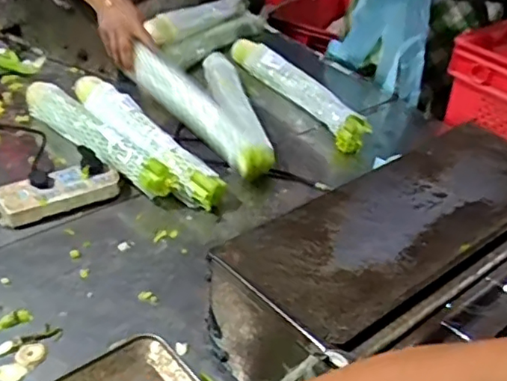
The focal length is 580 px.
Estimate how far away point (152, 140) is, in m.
0.970
